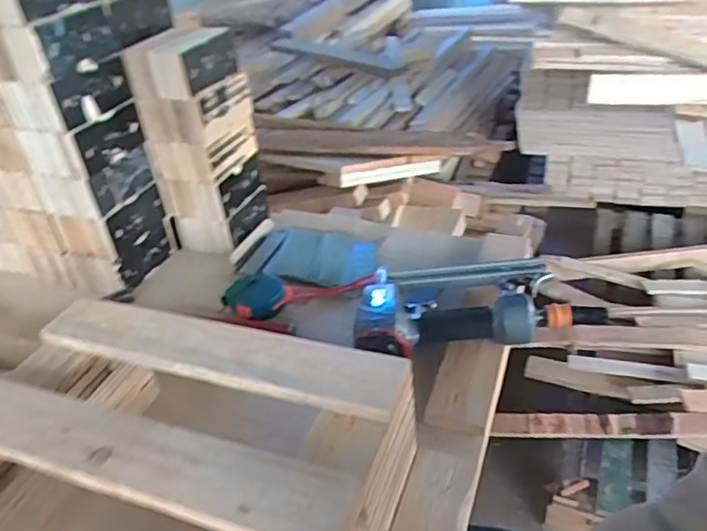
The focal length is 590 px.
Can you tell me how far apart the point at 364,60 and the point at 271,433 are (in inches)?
82.57

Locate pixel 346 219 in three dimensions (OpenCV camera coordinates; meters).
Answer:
(-0.011, -0.071, 0.899)

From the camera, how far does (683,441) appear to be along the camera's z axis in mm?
1112

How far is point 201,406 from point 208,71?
445 millimetres

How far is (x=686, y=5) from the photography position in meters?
1.95

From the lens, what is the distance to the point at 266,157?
147.6cm

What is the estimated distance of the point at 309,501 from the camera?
393 millimetres

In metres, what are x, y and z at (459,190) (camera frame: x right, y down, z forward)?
(0.288, -0.203, 1.611)

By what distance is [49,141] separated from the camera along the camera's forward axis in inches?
28.20

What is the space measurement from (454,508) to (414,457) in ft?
0.18

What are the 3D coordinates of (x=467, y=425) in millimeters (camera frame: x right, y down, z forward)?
(112, 157, 581)

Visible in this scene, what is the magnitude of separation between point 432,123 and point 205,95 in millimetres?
1454

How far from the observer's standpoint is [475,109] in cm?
241.9

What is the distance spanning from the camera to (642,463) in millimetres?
1134

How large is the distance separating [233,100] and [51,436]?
1.707 ft

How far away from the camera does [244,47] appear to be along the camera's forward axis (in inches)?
109.07

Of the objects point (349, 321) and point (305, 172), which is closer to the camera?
point (349, 321)

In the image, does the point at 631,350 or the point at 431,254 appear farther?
the point at 631,350

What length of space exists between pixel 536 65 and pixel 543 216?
1.476 feet

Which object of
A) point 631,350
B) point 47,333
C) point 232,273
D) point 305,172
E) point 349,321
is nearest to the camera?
point 47,333

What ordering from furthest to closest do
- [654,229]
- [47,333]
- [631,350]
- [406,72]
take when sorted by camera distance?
[406,72], [654,229], [631,350], [47,333]

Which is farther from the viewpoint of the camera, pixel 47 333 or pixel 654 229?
pixel 654 229

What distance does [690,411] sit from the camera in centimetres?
110.5
